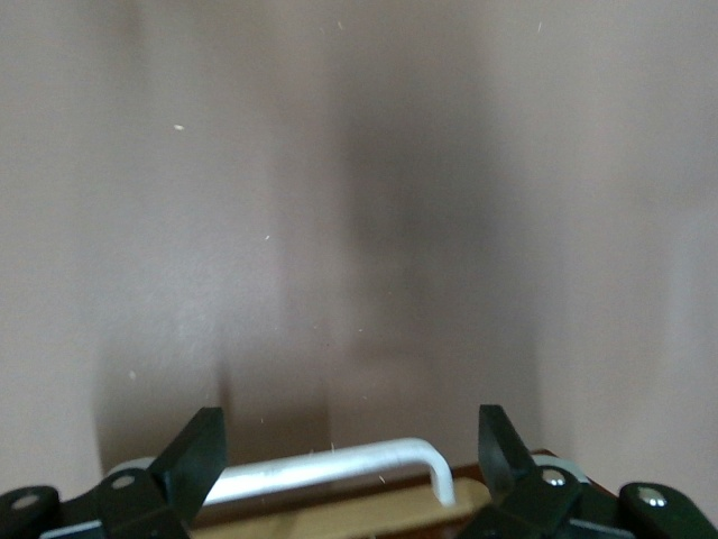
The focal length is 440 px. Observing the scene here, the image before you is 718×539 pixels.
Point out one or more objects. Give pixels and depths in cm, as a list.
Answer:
- handle (325, 469): 26.5 cm

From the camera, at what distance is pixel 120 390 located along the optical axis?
0.328 m

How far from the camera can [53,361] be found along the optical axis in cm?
31.9

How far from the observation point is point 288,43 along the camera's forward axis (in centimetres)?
33.7

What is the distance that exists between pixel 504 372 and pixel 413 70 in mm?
268

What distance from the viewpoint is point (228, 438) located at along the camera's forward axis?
342 mm

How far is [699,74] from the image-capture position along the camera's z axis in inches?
15.77

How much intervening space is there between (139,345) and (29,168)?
5.87 inches

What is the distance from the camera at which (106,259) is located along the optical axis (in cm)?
32.2

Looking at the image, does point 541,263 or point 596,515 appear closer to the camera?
point 596,515

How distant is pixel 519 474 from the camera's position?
0.113 meters

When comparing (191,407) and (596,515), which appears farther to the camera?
(191,407)

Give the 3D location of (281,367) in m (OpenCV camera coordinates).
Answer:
(-0.065, 0.075, 0.347)

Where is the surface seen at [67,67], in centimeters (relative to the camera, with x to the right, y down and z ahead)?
(-21.3, -14.9, 31.2)

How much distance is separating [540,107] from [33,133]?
0.400 metres

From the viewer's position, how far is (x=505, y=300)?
0.378 meters

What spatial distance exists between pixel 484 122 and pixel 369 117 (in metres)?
0.099

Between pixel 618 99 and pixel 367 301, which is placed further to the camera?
pixel 618 99
